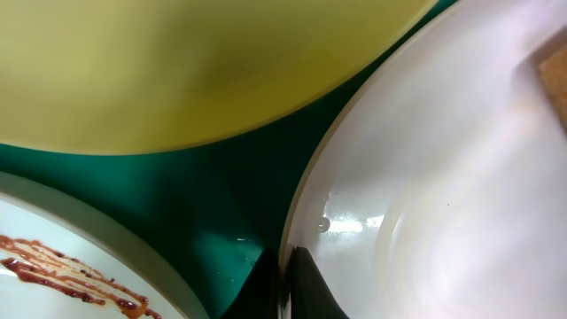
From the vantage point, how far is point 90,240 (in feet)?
0.278

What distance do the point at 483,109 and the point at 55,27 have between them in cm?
12.2

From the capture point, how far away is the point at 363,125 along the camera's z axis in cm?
8.6

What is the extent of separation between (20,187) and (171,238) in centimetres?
4.5

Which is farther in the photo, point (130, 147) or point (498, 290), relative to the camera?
point (498, 290)

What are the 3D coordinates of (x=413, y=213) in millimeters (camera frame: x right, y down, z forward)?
(44, 18, 98)

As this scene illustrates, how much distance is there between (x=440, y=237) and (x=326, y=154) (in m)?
0.054

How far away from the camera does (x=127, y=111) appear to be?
79mm

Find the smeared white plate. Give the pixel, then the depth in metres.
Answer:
[36,217], 0.082 metres

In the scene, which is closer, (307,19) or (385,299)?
(307,19)

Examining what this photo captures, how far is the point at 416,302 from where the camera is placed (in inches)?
4.48

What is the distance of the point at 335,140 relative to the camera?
0.087m

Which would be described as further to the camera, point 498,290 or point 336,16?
point 498,290

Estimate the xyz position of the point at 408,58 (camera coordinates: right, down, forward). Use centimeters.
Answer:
(3.4, -2.8, 7.9)

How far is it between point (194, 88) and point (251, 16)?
0.025 m

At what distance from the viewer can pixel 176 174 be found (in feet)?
0.300

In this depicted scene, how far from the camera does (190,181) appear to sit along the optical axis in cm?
9.2

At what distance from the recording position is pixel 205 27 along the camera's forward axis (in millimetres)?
76
